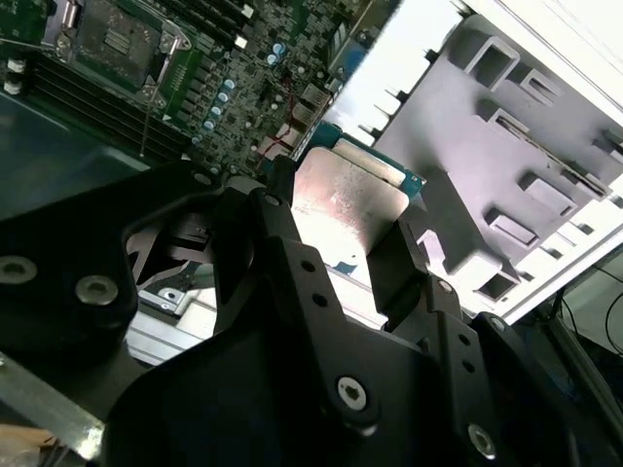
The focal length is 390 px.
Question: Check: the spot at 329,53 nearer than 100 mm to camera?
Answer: Nope.

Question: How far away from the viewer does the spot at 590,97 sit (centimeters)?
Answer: Somewhere near 33.0 cm.

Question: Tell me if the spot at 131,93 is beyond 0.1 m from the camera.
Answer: Yep.

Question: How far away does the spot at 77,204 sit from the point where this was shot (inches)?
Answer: About 3.1 in.

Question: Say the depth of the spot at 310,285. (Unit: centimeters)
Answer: I'd estimate 8.3 cm.

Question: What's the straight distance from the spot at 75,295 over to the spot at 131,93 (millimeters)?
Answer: Best guess: 317 mm.

